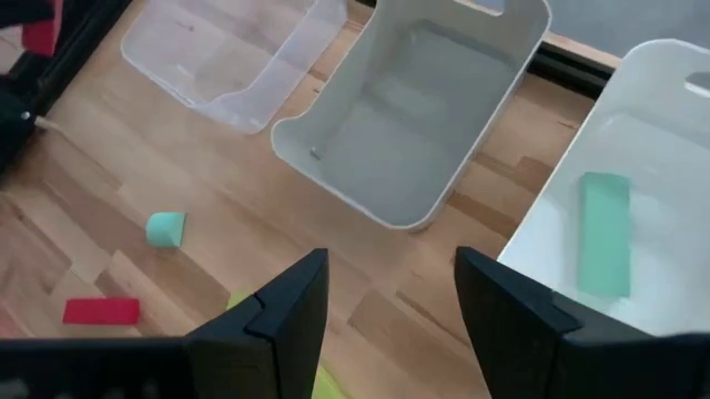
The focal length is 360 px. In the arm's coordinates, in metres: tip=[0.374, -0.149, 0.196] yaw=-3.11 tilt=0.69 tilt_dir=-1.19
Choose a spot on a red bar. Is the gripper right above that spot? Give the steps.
Red bar: pixel (87, 310)
Going straight down, the gripper lands at: (442, 288)
Error right in the picture ≈ -0.350 m
Error up in the picture ≈ -0.020 m
Picture right, in the arm's axes = (cos(yaw), sin(yaw)) = (cos(-3.11), sin(-3.11)) = (-1.000, -0.032)
Picture up, in the arm's axes = (-sin(yaw), cos(yaw)) = (0.032, -1.000)
Move = error right * picture right + error up * picture up = -0.350 * (-1.000, -0.032) + (-0.020) * (0.032, -1.000) = (0.349, 0.031) m
New position = tip + move = (0.374, -0.149) + (0.349, 0.031) = (0.723, -0.118) m
Distance to move = sqrt(0.349^2 + 0.031^2) = 0.350 m
Lined up (within 0.02 m)? 0.350 >= 0.02, so no
